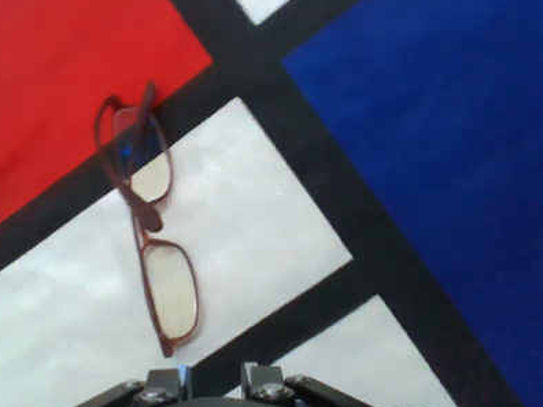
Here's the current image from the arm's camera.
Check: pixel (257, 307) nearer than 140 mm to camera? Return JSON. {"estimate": false}
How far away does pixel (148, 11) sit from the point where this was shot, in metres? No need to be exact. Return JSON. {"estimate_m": 0.30}
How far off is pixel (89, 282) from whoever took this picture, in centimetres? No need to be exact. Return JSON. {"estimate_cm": 31}
